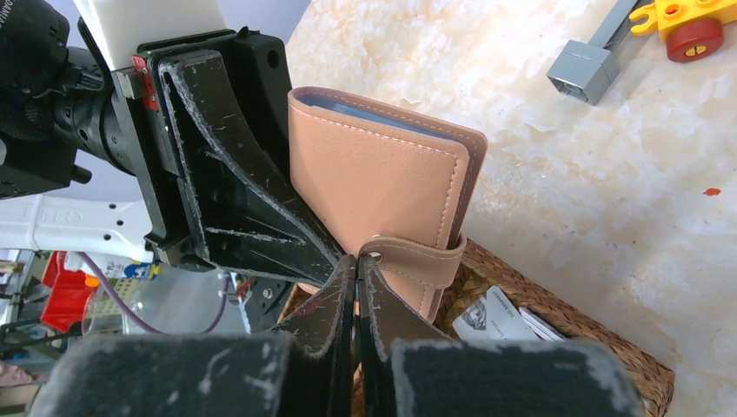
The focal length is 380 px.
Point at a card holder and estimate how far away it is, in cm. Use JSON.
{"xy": [385, 162], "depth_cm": 13.1}
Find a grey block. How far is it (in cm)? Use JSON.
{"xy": [584, 69], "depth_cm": 25.9}
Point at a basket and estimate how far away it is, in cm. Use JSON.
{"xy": [484, 271], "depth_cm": 23.9}
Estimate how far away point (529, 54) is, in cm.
32.4
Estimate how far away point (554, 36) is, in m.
0.312
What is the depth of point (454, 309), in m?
0.324
